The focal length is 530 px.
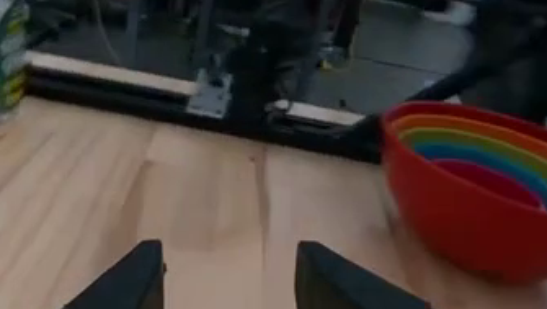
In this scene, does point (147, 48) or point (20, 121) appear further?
point (147, 48)

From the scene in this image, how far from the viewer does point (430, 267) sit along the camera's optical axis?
53.5 centimetres

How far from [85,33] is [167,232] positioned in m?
3.092

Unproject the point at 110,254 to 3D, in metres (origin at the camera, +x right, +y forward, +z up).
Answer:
(-0.140, 0.435, -0.085)

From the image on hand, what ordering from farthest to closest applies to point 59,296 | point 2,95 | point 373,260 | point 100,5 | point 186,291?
1. point 100,5
2. point 2,95
3. point 373,260
4. point 186,291
5. point 59,296

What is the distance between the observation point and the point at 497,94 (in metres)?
0.706

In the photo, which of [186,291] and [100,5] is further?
[100,5]

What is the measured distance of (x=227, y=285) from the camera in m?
0.435

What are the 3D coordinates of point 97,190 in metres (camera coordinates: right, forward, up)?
(-0.180, 0.519, -0.036)

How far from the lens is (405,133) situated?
618mm

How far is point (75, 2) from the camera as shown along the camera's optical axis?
10.371 ft

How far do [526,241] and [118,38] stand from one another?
3.133m

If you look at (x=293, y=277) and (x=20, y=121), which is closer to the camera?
(x=293, y=277)

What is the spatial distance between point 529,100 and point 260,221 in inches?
15.17

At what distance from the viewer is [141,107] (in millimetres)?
702

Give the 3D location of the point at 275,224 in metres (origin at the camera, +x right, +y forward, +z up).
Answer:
(0.000, 0.539, -0.071)

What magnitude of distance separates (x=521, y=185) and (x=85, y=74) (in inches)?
22.45

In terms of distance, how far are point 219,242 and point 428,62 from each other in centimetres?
391.3

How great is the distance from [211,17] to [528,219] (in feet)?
8.251

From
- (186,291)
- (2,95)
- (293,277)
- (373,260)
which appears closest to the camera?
(186,291)

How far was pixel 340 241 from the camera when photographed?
1.774ft

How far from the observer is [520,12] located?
1.696 ft

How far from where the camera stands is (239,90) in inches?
27.49
